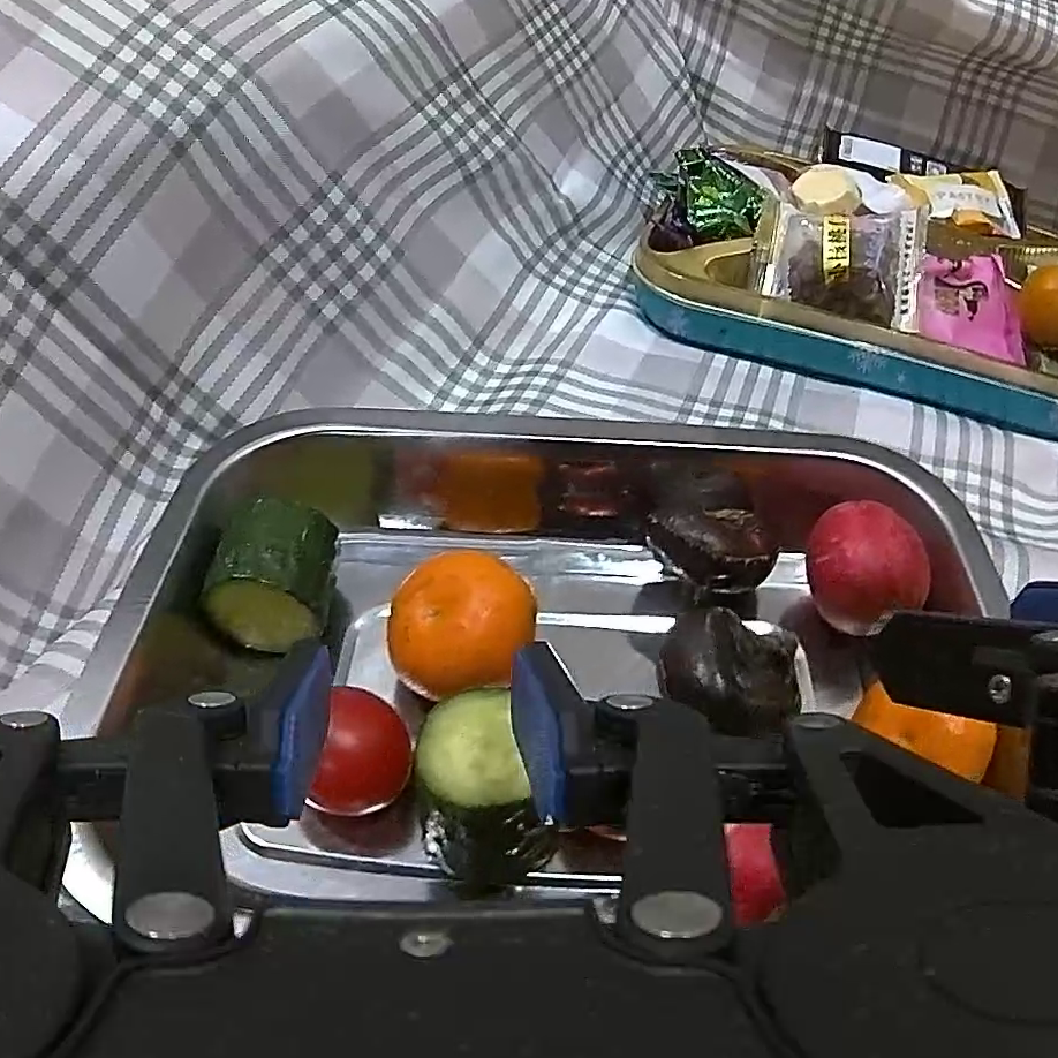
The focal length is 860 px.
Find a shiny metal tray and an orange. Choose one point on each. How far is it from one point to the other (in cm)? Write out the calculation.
Shiny metal tray: at (363, 466), depth ≈ 28.5 cm
Orange: at (460, 622), depth ≈ 22.1 cm
Offset across the image ≈ 5.0 cm
Depth offset = 28.5 - 22.1 = 6.4 cm
Distance = √(offset across the image² + depth offset²) = √(5.0² + 6.4²) = 8.1 cm
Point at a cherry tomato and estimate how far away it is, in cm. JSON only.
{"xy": [363, 768], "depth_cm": 19.4}
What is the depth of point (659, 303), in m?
0.377
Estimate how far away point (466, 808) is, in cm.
17.5
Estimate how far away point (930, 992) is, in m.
0.045
